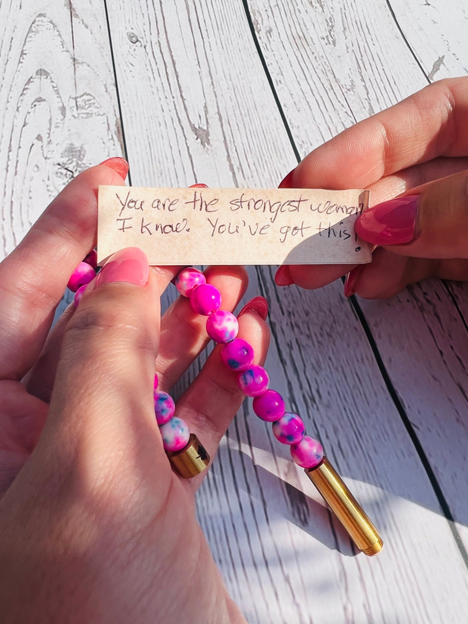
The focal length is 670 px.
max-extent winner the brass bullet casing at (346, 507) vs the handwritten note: the handwritten note
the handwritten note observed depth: 187 mm
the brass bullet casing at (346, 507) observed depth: 168 mm
